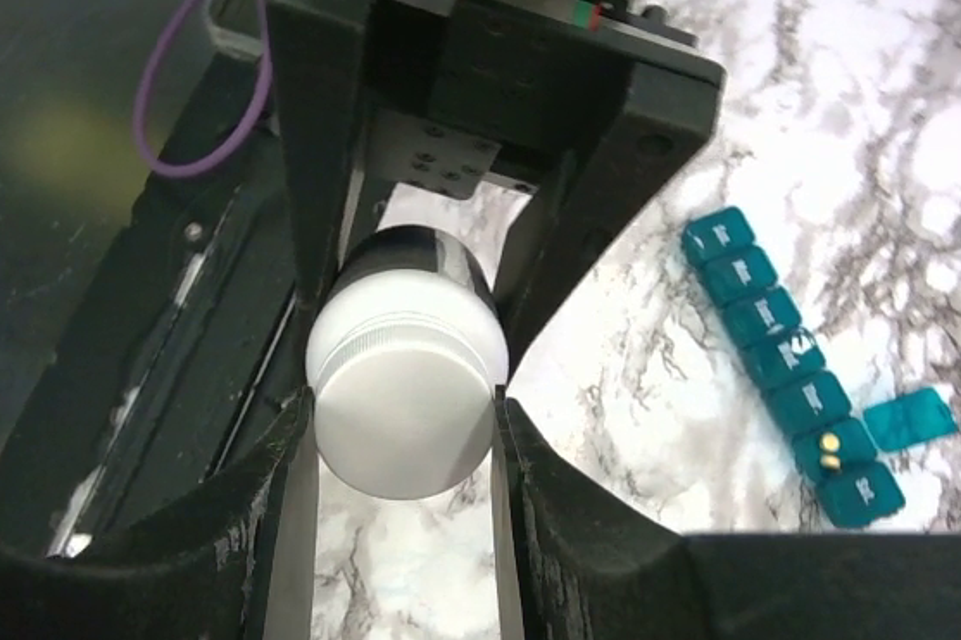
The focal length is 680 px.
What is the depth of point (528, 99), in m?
0.163
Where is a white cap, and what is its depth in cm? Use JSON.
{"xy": [408, 359], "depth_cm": 13.8}
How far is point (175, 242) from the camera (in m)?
0.446
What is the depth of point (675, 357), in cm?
42.4
